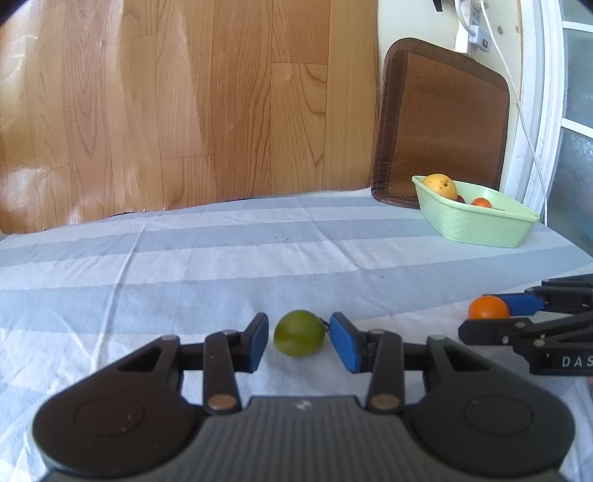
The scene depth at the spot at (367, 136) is 17 inches.
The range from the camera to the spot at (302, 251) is 11 inches.
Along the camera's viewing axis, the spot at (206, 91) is 14 inches out.
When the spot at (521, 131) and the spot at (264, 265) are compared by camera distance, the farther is the spot at (521, 131).
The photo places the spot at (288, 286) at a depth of 9 inches.
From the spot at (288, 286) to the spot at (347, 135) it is 13 inches.
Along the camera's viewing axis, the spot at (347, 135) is 17 inches out.
